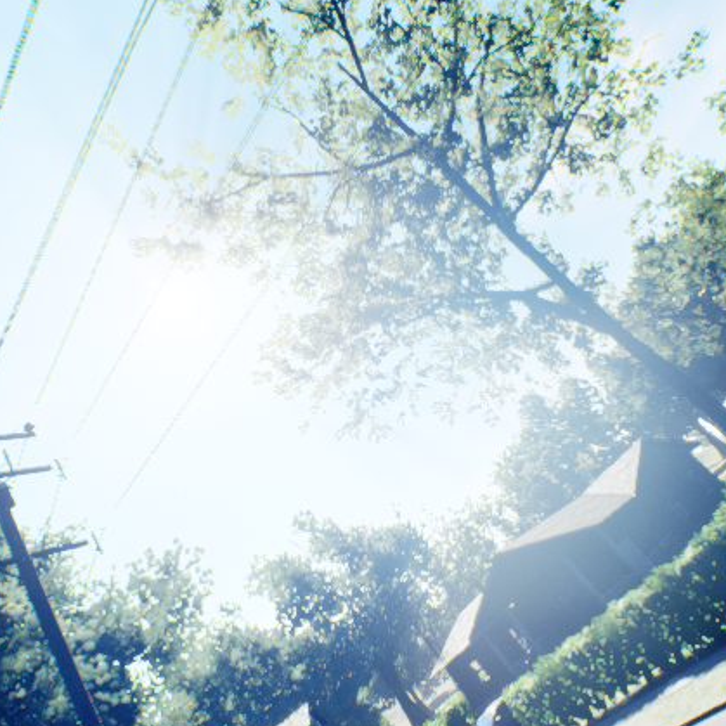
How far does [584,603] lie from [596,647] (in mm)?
16026

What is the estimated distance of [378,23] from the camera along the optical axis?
16.9m

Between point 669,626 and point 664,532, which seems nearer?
point 669,626

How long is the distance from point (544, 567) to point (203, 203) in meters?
22.5

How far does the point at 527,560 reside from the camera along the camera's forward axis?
27.3 metres

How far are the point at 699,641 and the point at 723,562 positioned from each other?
2.71 metres

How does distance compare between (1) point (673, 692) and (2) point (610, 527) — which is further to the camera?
(2) point (610, 527)

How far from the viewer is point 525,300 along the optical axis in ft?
67.0

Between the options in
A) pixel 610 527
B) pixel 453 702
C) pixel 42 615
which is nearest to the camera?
pixel 42 615

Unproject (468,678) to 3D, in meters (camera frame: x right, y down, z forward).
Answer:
(7.51, 22.24, 37.19)

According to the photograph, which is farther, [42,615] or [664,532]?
[664,532]

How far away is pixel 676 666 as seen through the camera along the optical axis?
1510cm

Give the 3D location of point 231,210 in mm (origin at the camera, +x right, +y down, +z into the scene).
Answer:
(-3961, -4574, 17459)

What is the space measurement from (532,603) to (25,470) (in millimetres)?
31322

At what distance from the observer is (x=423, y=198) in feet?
60.0

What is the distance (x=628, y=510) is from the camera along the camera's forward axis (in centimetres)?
2843

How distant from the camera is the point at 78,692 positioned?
23.9 feet

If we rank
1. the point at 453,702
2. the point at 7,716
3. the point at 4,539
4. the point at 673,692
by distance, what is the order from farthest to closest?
the point at 453,702, the point at 4,539, the point at 7,716, the point at 673,692

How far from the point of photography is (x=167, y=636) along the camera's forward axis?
25.2 meters

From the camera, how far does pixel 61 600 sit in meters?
30.8

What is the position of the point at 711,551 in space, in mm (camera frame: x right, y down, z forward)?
(8985, 4884, 13624)

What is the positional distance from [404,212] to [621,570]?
22790mm

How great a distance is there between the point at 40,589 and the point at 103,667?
1260cm
